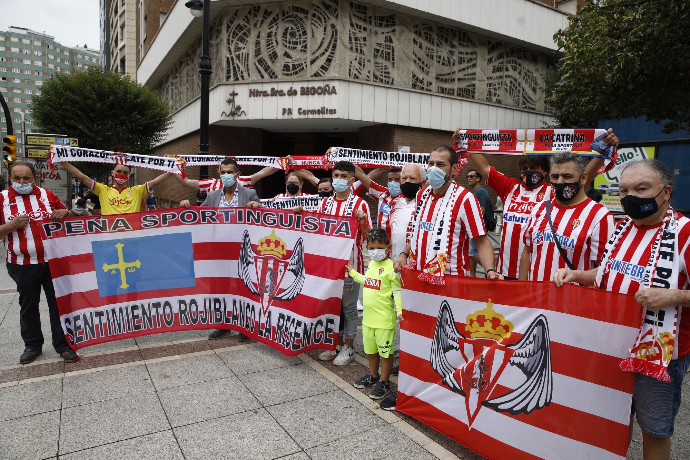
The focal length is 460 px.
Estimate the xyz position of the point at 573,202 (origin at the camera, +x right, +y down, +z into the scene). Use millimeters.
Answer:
(1784, -218, 3602)

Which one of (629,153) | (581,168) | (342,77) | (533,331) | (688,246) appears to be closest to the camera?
(688,246)

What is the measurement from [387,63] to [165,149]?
19557mm

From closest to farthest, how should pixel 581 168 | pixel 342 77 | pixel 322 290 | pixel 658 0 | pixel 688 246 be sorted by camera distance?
pixel 688 246 → pixel 581 168 → pixel 322 290 → pixel 658 0 → pixel 342 77

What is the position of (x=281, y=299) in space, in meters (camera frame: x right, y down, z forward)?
(-0.68, 0.74, 4.91)

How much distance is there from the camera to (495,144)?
446 centimetres

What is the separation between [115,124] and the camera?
20.9 meters

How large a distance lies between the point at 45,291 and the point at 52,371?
88 cm

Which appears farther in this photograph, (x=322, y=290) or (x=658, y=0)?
(x=658, y=0)

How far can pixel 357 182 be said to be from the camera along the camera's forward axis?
19.3 feet

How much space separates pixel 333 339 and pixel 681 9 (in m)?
6.04

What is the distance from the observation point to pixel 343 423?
3.57 metres

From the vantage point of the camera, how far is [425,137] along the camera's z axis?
20000 mm

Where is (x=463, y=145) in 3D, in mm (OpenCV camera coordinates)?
(1152, -821, 4492)

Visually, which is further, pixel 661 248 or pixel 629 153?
pixel 629 153

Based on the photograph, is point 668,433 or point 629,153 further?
point 629,153

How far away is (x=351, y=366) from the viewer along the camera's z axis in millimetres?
4789

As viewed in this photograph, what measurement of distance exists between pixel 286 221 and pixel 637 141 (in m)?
14.2

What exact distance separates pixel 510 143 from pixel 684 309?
7.76 ft

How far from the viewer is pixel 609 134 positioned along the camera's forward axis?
3.74 metres

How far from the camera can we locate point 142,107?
70.5 ft

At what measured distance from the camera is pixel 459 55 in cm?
2045

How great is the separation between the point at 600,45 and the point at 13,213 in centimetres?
850
